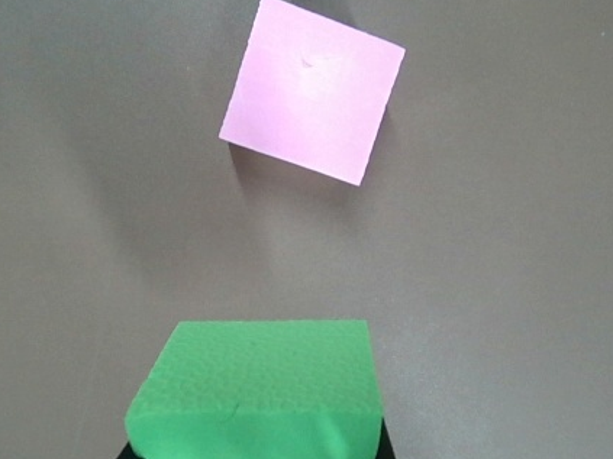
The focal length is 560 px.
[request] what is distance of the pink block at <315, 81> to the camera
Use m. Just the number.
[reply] 0.230
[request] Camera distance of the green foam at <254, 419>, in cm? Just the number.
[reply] 12.4
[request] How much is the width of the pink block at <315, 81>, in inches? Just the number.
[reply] 2.4
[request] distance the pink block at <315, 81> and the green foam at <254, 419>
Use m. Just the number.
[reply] 0.151
